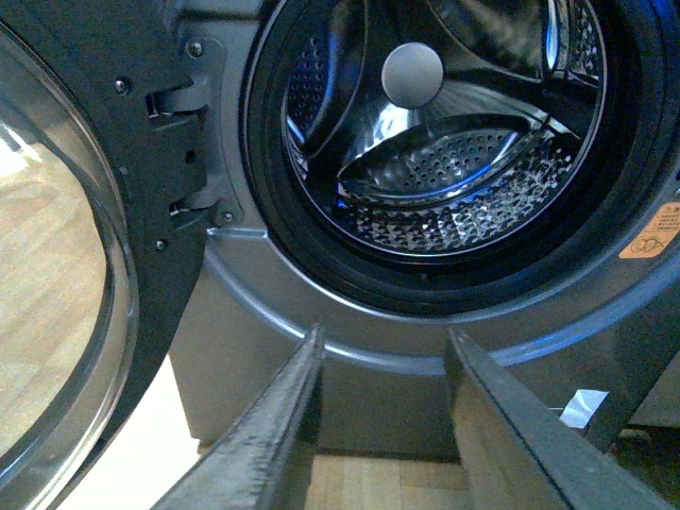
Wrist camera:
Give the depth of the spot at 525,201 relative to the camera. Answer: 28.9 in
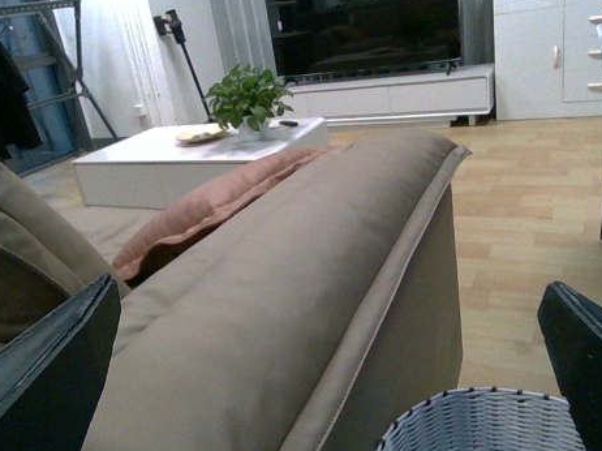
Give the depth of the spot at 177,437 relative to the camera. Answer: 14.3 in
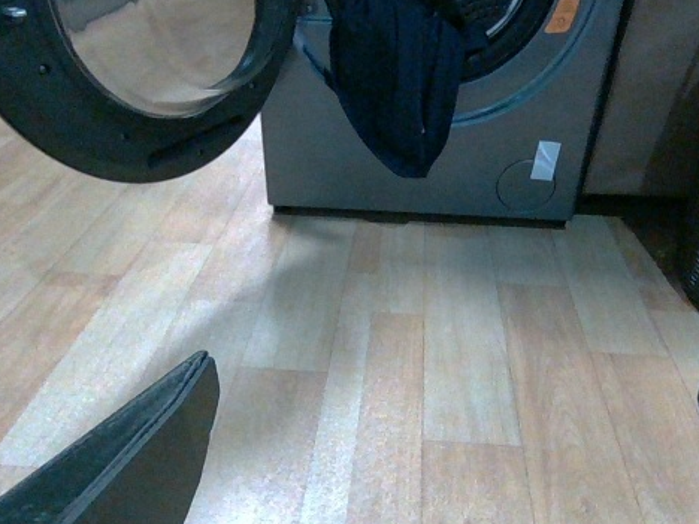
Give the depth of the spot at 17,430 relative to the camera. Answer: 29.9 in
